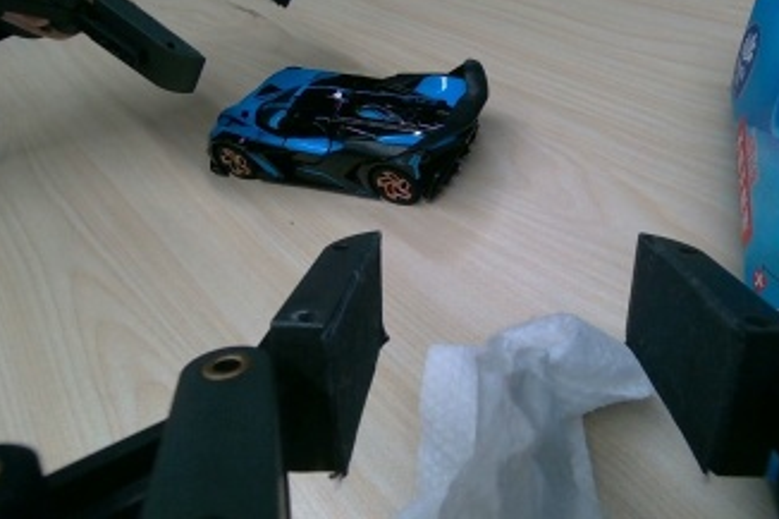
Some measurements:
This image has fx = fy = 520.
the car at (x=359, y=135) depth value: 9.0 inches.
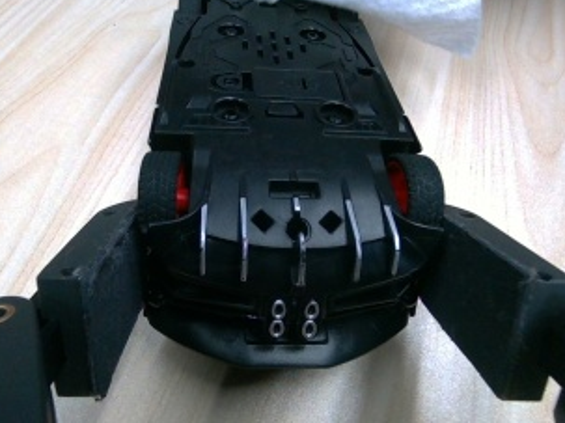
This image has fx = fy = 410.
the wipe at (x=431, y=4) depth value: 5.3 inches.
